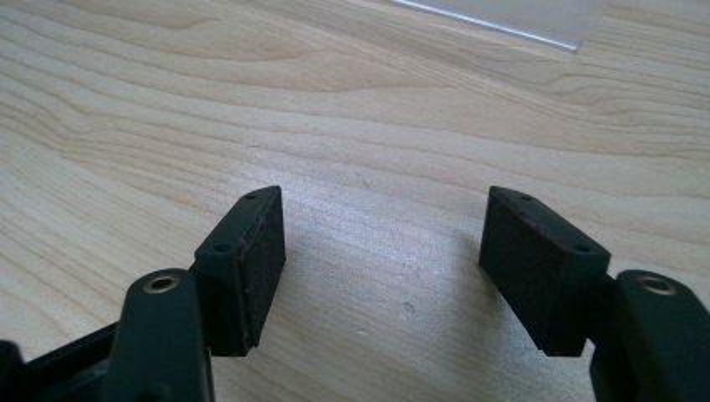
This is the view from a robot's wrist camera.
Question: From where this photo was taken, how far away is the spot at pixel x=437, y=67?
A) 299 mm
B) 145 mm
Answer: B) 145 mm

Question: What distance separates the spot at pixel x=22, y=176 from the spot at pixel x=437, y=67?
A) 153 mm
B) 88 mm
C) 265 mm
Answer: A) 153 mm

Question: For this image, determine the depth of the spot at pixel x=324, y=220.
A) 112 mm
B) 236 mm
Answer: A) 112 mm

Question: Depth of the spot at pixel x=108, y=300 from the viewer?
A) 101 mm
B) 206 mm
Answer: A) 101 mm

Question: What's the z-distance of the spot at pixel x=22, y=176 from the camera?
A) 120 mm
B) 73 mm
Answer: A) 120 mm

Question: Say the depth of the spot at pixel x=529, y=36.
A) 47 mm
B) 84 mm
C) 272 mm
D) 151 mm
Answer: D) 151 mm

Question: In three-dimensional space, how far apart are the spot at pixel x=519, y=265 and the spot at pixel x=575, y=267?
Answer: 15 mm

